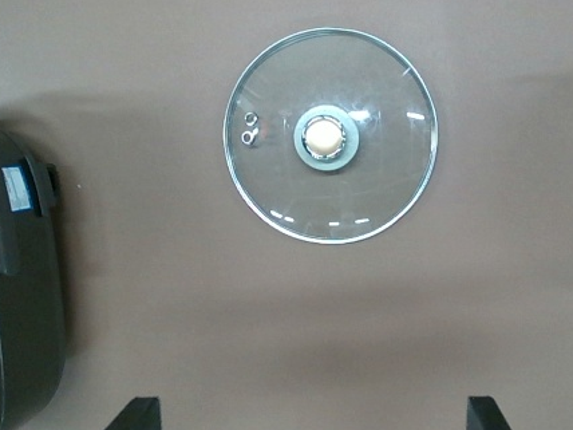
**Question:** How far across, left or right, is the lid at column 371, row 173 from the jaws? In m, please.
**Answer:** right 0.036 m

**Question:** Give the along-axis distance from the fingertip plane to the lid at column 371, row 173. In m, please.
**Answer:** about 0.433 m

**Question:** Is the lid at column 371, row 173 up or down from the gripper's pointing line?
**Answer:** up

